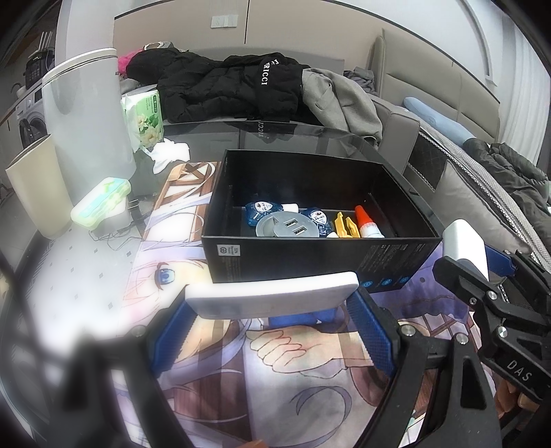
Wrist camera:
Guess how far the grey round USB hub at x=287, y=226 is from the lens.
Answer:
7.8 inches
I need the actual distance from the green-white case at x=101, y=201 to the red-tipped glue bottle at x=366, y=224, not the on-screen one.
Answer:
11.8 inches
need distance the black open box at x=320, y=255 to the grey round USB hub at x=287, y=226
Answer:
2.9 inches
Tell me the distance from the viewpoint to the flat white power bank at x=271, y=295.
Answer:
3.6 inches
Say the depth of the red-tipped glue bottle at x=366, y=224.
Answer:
8.4 inches
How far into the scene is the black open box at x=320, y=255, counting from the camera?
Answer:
5.0 inches
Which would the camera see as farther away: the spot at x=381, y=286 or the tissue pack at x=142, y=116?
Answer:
The tissue pack at x=142, y=116
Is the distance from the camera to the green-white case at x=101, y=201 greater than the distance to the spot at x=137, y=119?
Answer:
Nope
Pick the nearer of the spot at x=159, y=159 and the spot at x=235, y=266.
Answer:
The spot at x=235, y=266
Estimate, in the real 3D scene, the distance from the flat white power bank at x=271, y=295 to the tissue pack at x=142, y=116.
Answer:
16.3 inches
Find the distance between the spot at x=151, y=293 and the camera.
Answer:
6.1 inches
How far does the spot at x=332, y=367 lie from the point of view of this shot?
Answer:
5.0 inches
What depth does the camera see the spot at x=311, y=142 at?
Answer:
17.0 inches
